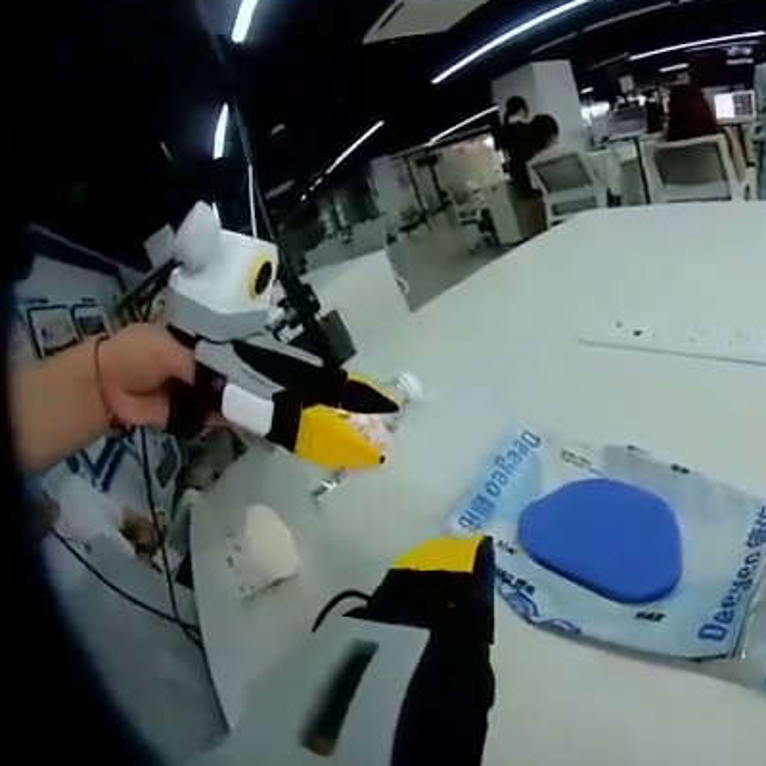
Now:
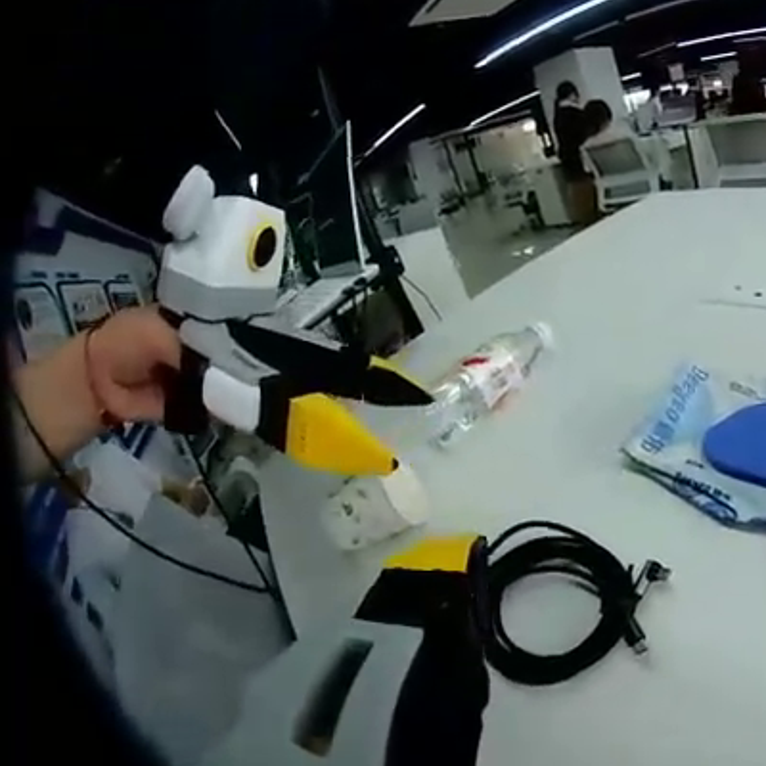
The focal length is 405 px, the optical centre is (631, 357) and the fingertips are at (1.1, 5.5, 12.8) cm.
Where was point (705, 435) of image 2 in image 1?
[521, 515]
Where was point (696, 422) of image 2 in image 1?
[519, 497]
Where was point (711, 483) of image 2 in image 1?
[515, 572]
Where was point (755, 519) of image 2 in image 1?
[549, 622]
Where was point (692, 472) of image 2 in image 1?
[500, 556]
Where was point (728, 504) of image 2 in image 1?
[530, 598]
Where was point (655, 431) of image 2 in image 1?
[473, 507]
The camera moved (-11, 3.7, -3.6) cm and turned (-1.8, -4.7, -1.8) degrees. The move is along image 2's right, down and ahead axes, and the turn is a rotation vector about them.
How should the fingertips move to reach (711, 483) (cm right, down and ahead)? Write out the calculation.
In image 1: (515, 572)
Lens distortion: too large to triangulate
Estimated depth ≈ 25.9 cm
Right of the camera ≈ 5.4 cm
Down from the camera ≈ 8.5 cm
Offset = (right, down, depth) − fingertips = (5.4, 8.5, 25.9) − (1.1, 5.5, 12.8) = (4.3, 3.0, 13.1) cm
Is that point where the fingertips would close? no
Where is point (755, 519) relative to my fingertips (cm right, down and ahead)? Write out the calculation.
In image 1: (549, 622)
Lens distortion: too large to triangulate
Estimated depth ≈ 22.7 cm
Right of the camera ≈ 7.7 cm
Down from the camera ≈ 10.0 cm
Offset = (right, down, depth) − fingertips = (7.7, 10.0, 22.7) − (1.1, 5.5, 12.8) = (6.6, 4.5, 9.9) cm
Is that point where the fingertips would close? no
